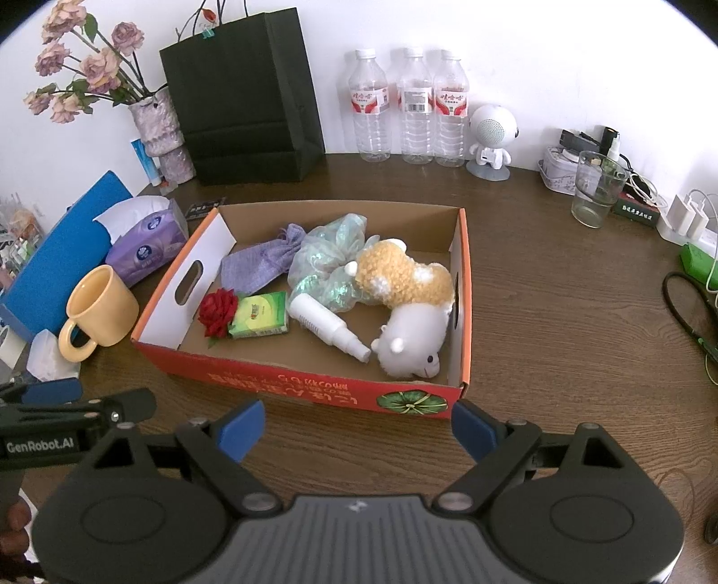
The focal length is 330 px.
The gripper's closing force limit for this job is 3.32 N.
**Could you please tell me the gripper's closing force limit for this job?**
3.32 N

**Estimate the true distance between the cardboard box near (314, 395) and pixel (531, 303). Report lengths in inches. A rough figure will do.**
10

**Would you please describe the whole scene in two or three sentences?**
An open cardboard box sits on a dark wooden table, holding a plush toy, a white bottle, a red flower, a green and yellow packet, a bluish-purple cloth and some crinkled clear plastic. Behind it are a black paper bag, a vase of pink flowers, three clear plastic bottles and a small white figurine, while a yellow mug and a tissue pack are on the left and a glass and some cables are on the right. Black gripper parts with blue pads are visible in the foreground.

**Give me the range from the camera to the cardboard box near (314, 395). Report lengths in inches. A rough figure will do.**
12

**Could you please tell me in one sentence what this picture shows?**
It shows a dark wooden table with an open cardboard box of small items, including a plush toy and a white bottle, surrounded by various household objects, with black gripper parts in the foreground.

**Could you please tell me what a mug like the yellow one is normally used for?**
Holding drinks

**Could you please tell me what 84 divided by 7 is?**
12

